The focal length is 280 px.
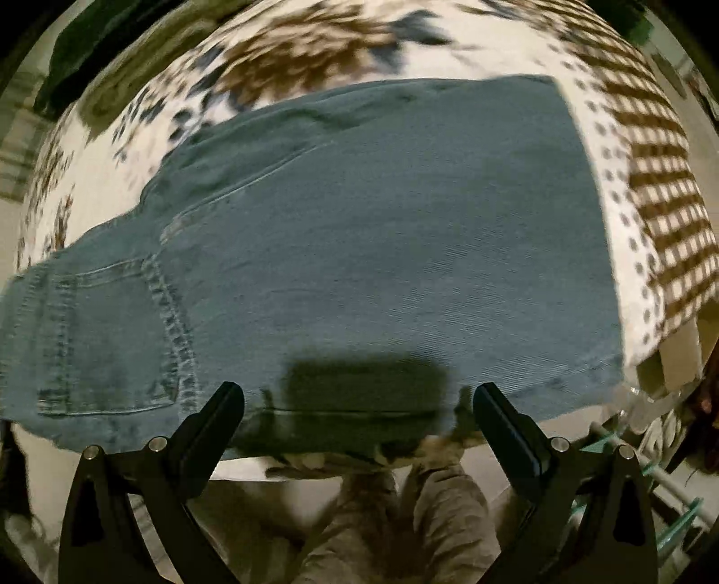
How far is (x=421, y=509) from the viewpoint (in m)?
0.48

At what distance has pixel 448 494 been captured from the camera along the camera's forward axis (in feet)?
1.51

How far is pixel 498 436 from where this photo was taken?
82 millimetres

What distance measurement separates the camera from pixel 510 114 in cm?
15.4

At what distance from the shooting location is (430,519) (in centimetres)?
42.8

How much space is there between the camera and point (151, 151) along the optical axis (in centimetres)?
23.5

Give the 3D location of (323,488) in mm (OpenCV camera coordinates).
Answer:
(-92, 504, 648)

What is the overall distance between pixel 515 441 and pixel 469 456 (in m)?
0.66

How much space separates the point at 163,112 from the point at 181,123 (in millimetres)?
70

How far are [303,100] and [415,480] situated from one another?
78.1cm

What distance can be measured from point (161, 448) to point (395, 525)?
2.271 ft

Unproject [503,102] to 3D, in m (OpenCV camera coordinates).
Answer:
(0.120, -0.167, 0.153)

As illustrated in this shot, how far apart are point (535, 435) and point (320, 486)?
756mm

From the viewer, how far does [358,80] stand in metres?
0.19

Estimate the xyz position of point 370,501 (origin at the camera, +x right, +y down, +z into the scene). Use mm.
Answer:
(34, 482, 565)

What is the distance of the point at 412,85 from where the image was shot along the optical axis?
0.545ft

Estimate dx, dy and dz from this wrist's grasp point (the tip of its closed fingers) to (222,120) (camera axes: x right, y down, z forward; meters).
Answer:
(-0.141, -0.233, 0.085)

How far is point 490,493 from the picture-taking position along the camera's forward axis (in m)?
0.58

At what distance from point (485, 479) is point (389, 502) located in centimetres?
26.9
